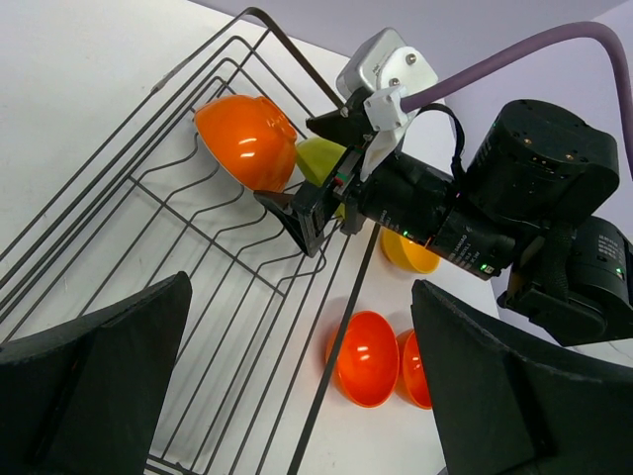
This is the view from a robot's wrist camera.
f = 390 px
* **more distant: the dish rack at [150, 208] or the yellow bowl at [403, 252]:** the yellow bowl
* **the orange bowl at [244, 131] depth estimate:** 13.8 inches
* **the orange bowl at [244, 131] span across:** 4.0 inches
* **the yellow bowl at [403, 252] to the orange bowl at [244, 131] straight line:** 12.5 inches
